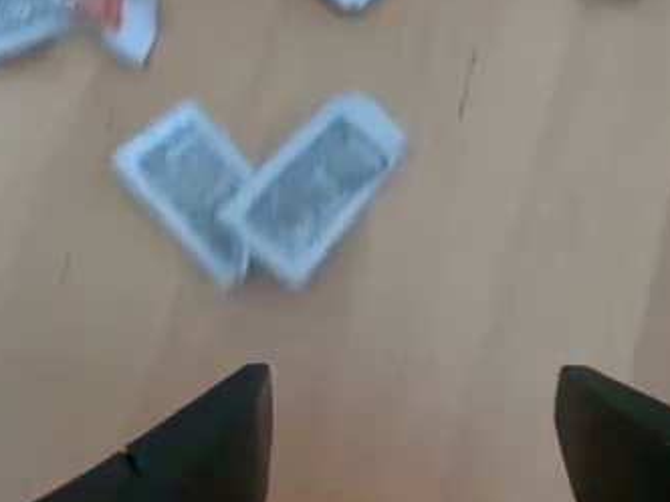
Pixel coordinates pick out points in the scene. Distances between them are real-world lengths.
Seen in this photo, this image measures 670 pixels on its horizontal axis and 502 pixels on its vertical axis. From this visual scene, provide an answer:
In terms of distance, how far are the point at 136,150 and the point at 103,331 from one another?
55 mm

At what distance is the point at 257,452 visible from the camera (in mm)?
95

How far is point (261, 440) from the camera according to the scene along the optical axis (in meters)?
0.098

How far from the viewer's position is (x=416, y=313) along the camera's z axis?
0.198m

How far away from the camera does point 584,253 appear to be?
20.4 cm

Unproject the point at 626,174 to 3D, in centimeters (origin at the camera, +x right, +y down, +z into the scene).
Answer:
(9.3, -2.4, 20.9)

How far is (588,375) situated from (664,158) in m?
0.144

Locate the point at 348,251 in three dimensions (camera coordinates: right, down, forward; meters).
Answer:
(0.004, 0.000, 0.200)

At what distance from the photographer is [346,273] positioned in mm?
199

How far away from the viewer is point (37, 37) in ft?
0.664

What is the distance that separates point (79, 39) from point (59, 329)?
0.293 ft

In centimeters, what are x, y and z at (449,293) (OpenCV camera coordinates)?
(3.5, 1.3, 20.0)

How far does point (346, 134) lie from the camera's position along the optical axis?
0.673 feet

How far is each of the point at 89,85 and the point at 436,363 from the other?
0.444 ft

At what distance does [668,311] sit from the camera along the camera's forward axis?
0.203 meters

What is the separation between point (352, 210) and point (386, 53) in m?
0.052

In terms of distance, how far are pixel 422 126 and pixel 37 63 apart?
0.120 m

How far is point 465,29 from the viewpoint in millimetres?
214
